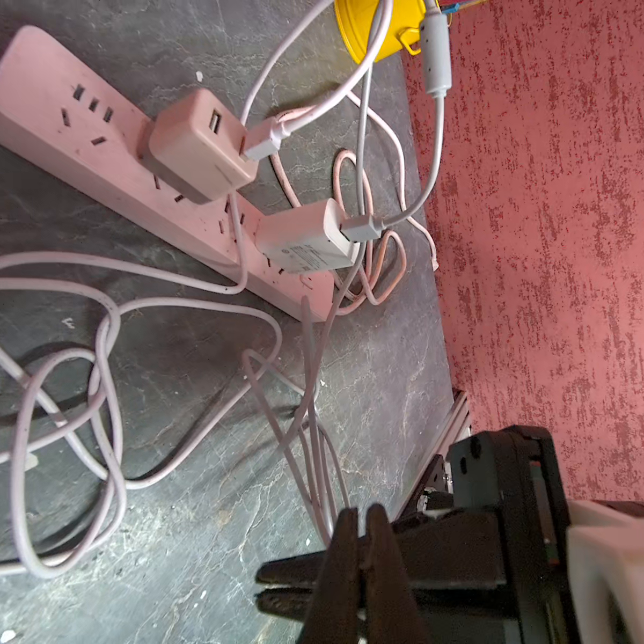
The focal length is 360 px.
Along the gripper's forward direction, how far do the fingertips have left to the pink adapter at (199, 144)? 0.122 metres
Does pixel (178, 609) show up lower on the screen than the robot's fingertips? Yes
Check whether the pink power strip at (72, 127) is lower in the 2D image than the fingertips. No
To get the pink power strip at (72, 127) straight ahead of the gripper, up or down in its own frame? Up
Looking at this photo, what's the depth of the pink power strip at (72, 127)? 0.160 metres
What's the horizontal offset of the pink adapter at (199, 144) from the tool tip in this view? Left 0.075 metres
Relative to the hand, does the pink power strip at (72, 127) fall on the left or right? Left
